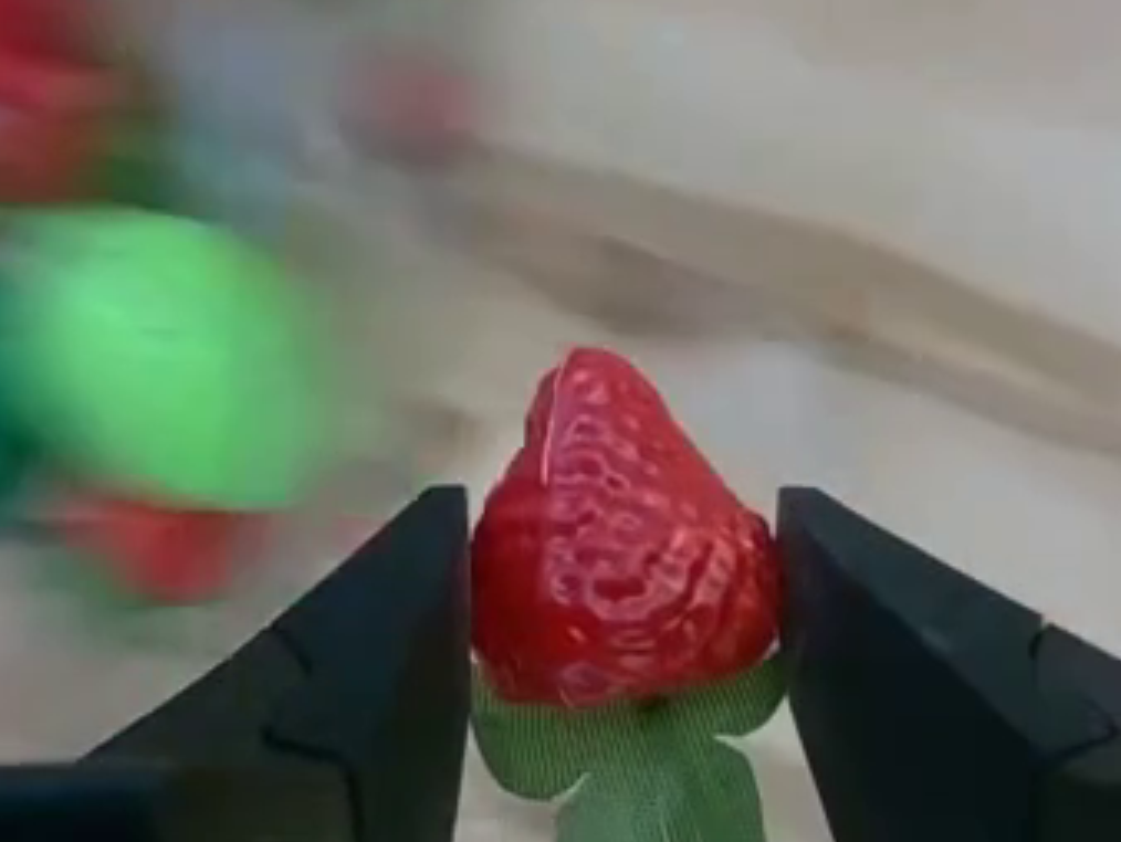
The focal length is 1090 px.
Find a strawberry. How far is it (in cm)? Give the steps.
Pixel: (621, 548)
Edge pixels: (475, 527), (767, 527)
Size in the image = 767 − 475 = 292 px
Physical size ≈ 2.7 cm
Depth = focal length × physical size ÷ size in the image = 1090 × 2.7 ÷ 292 = 10.1 cm
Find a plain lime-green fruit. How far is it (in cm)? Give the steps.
Pixel: (164, 326)
Edge pixels: (5, 318), (330, 399)
Size in the image = √((330 − 5)² + (399 − 318)²) = 335 px
Physical size ≈ 6.4 cm
Depth = focal length × physical size ÷ size in the image = 1090 × 6.4 ÷ 335 = 20.8 cm
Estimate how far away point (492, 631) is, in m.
0.10
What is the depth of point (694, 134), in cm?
20.2
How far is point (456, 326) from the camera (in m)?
0.22
